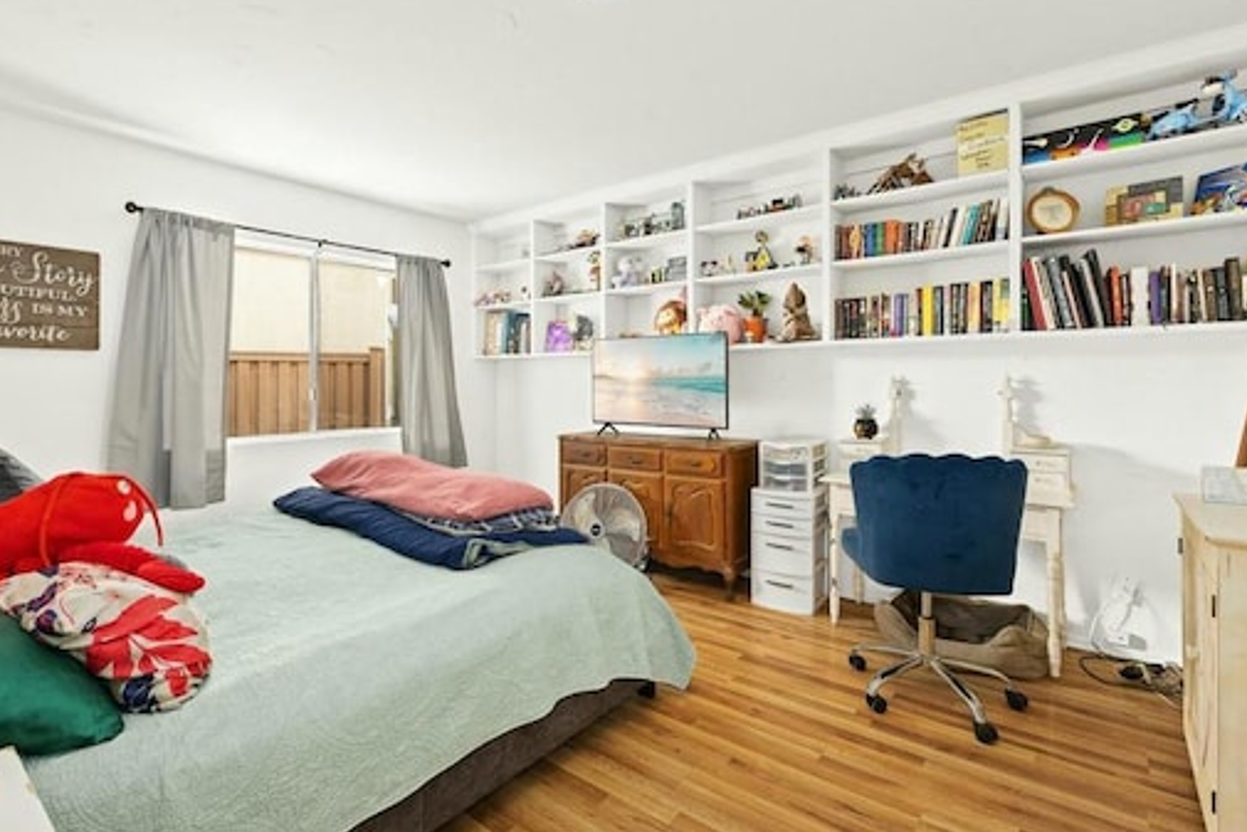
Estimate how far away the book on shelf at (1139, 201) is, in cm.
248.8
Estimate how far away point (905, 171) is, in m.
3.061
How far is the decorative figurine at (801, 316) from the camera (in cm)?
337.9
